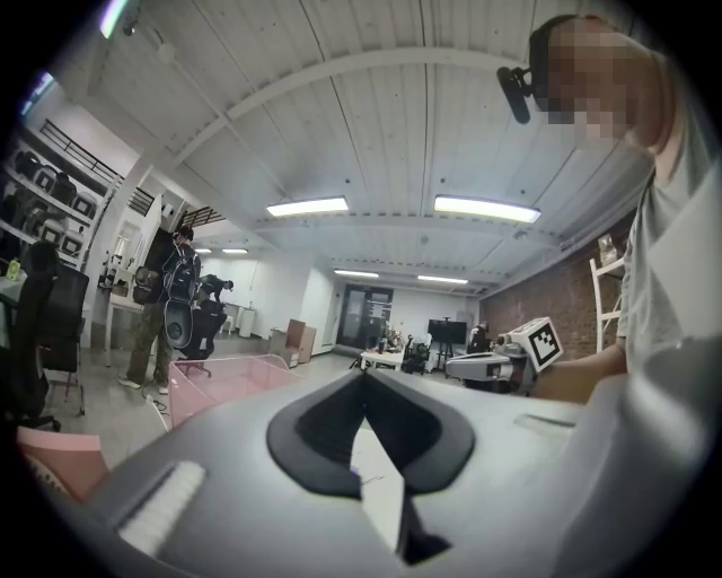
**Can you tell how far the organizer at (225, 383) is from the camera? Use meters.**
0.3

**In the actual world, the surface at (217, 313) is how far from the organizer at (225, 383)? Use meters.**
2.1

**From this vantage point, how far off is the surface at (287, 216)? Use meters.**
3.0

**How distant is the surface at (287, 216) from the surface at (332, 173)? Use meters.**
1.5

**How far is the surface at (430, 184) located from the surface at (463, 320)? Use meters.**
4.3

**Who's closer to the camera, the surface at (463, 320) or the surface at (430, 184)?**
surface at (430, 184)

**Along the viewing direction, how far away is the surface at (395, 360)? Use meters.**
2.4

